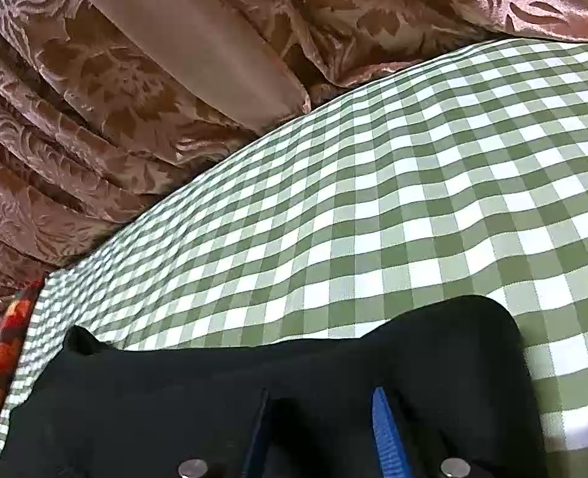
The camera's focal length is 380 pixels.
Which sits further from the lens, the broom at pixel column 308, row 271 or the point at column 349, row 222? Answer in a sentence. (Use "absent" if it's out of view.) absent
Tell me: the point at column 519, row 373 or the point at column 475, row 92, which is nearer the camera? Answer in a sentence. The point at column 519, row 373 is closest.
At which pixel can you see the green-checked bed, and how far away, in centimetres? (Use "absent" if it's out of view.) column 504, row 203, 17 centimeters
